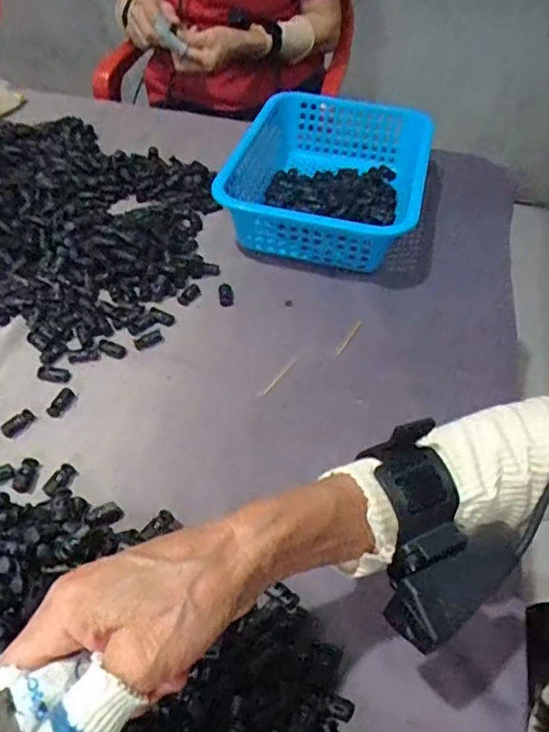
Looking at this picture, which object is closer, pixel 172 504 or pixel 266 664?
pixel 266 664

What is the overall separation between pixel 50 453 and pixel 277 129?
1.781ft

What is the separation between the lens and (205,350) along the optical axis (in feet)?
1.816

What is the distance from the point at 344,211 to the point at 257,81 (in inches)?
15.02

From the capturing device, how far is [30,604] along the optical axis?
0.358 m

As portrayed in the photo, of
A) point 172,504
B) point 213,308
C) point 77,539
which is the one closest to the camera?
point 77,539

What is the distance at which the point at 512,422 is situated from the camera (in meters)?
0.315

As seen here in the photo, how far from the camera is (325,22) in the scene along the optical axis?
0.969 metres

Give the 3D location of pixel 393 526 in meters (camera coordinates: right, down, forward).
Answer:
(0.057, 0.077, 0.275)

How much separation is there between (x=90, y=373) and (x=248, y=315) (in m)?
0.167

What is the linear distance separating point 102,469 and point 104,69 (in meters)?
0.881

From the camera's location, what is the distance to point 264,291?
0.623m

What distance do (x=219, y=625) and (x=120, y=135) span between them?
0.753m

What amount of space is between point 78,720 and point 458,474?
0.200 meters

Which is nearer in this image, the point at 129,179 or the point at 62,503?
the point at 62,503

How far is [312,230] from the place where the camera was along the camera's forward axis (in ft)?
1.993

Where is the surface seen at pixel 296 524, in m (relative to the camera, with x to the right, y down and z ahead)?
(0.010, 0.071, 0.257)

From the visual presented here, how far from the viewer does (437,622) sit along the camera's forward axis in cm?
26.3

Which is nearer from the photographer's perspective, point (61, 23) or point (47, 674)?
point (47, 674)

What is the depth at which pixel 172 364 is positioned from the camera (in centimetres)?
54.5

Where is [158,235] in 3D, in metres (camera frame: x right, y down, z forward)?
(-0.132, -0.149, 0.651)

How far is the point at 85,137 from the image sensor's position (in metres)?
0.817

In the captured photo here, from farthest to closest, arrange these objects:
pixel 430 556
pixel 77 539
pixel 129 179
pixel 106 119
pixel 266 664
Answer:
pixel 106 119 → pixel 129 179 → pixel 77 539 → pixel 266 664 → pixel 430 556
